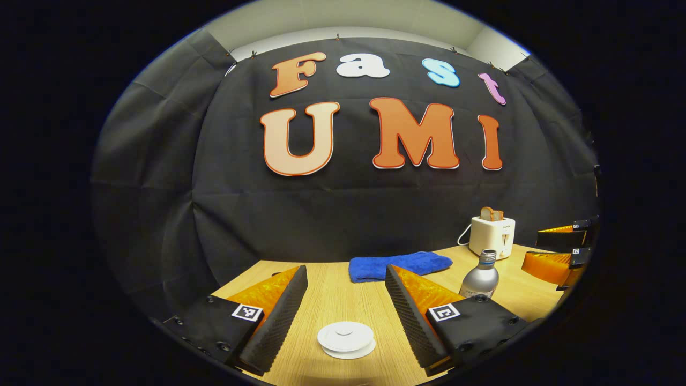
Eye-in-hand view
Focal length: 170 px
Could you estimate how far the point at (472, 162) is from the camera? Report lengths in mm.
Around 550 millimeters.
Less than 1100 millimeters from the camera: is that where the point at (469, 210) is? Return a boolean.
True
From this vantage point, how far off is the point at (366, 110)? Report lengths in mm.
The point at (366, 110) sits about 564 millimeters away.
Between the point at (429, 244) and the point at (472, 162), what's the distance? Report lengths in mm.
They're about 429 millimeters apart.
Tell me the distance from the viewpoint to the point at (328, 220). Report lengths in mm.
I'd say 608 millimeters.
Checking: how far is the point at (366, 110) from the point at (458, 286)? Report lengths in mm.
About 723 millimeters apart.
How far does the point at (458, 286) lie from the point of view of this shot? Report lengths in mm.
The camera is 327 millimeters from the point at (458, 286).
